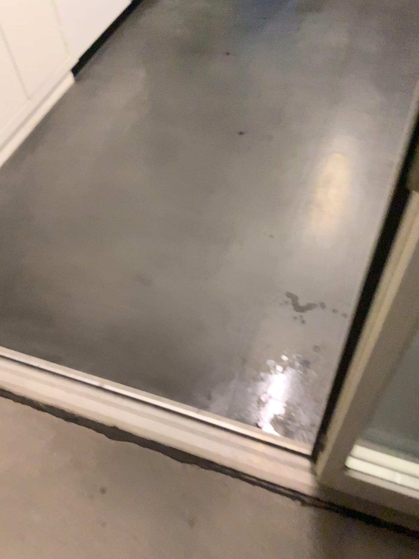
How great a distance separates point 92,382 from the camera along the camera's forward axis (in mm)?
1272

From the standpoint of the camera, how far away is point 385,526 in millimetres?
1038

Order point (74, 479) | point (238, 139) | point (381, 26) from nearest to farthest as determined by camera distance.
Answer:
point (74, 479), point (238, 139), point (381, 26)

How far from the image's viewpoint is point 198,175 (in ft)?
5.94

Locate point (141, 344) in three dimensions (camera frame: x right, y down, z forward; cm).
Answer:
(-19, 19, 139)

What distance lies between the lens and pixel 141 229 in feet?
5.45

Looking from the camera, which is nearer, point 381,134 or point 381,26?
point 381,134

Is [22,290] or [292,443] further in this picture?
[22,290]

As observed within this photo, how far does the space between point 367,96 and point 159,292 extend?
4.18 ft

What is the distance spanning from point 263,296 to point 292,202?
42 centimetres

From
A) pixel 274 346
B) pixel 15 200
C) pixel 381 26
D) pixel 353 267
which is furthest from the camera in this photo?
pixel 381 26

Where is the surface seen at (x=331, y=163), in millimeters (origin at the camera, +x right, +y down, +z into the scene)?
(454, -430, 1799)

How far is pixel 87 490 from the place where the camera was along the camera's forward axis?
113cm

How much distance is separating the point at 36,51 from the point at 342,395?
1.85 m

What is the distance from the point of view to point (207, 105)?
6.83 ft

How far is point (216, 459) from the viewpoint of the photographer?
115cm

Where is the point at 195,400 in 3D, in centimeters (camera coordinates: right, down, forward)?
(-4, 32, 127)

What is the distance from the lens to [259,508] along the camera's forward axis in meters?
1.08

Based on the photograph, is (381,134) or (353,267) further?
(381,134)

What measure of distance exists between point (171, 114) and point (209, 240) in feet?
2.47

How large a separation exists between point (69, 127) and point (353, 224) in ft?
4.13

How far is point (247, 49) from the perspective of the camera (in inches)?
92.1

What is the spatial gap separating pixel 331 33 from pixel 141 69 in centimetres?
95
